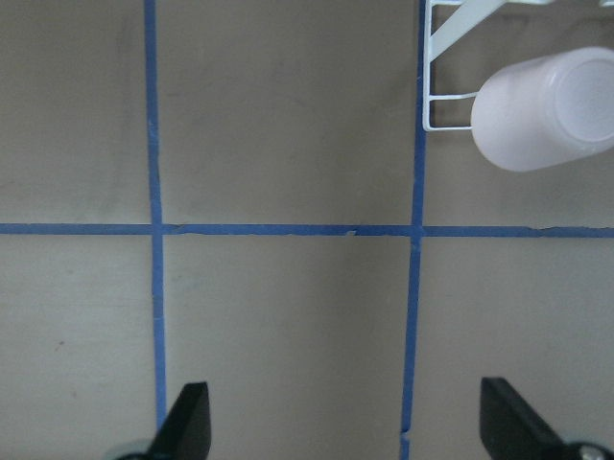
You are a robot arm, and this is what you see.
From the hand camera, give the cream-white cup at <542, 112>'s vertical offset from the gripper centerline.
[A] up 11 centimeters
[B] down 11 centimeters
A
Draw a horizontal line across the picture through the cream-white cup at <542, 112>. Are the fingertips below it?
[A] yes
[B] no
A
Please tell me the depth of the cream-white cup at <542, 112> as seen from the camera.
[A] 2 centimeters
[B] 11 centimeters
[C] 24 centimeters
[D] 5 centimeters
C
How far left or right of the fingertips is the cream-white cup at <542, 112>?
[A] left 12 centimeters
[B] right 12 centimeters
B
